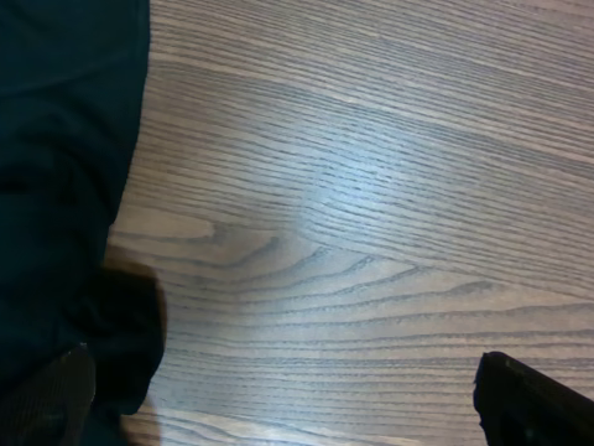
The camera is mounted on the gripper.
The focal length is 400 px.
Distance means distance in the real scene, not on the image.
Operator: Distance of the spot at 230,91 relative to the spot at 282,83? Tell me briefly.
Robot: They're about 31 millimetres apart.
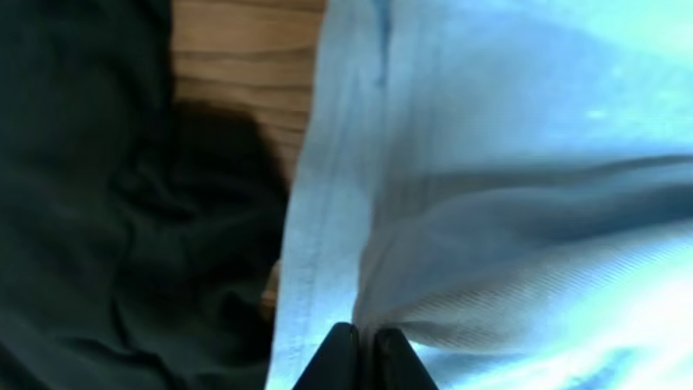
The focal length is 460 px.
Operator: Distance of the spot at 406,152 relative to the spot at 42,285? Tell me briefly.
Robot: They're about 155 millimetres apart.
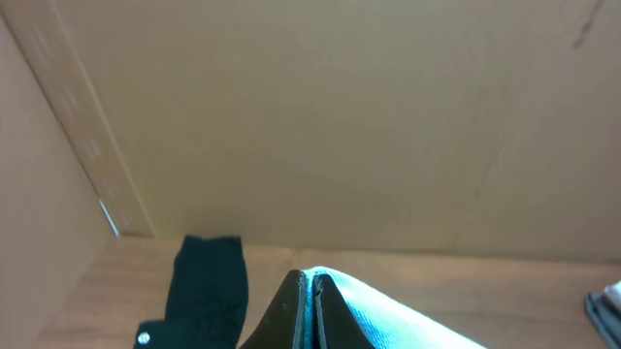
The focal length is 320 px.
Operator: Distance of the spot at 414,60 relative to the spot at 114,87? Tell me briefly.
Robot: They're about 559 millimetres apart.
